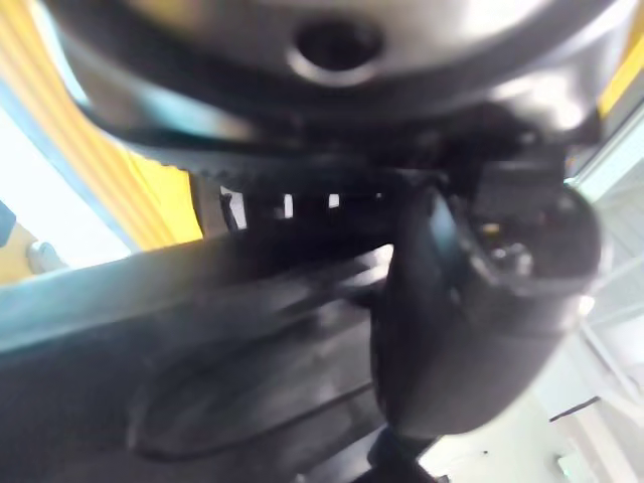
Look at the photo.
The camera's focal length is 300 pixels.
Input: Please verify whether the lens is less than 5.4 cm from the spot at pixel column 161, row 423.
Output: no
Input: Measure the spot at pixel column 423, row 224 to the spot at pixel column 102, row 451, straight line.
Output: ~9.0 cm
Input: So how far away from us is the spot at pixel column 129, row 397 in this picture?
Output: ~6.7 cm
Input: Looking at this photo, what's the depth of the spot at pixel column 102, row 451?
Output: ~7.0 cm
